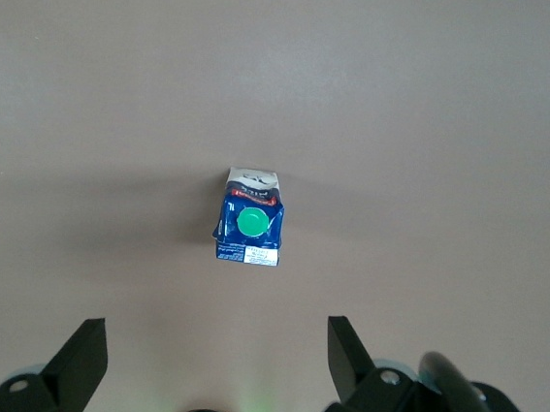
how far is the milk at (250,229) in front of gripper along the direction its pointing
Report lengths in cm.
25.0 centimeters
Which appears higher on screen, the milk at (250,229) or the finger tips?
the milk at (250,229)
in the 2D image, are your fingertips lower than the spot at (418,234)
yes
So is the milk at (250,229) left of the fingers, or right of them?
right
